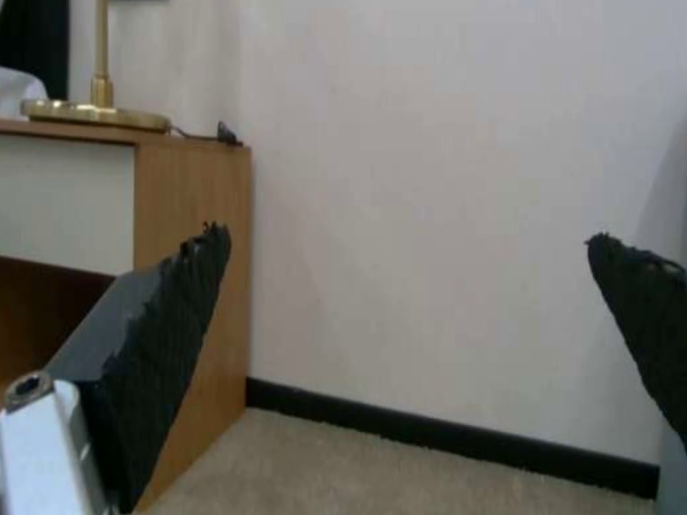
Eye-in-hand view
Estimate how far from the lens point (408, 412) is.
About 34.9 inches
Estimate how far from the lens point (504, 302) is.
About 32.1 inches
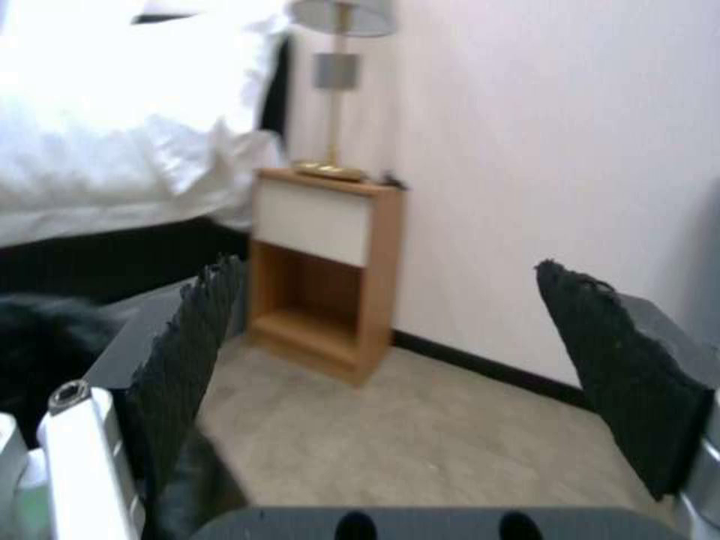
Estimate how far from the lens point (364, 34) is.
About 45.8 inches
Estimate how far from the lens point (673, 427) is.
About 3.0 inches
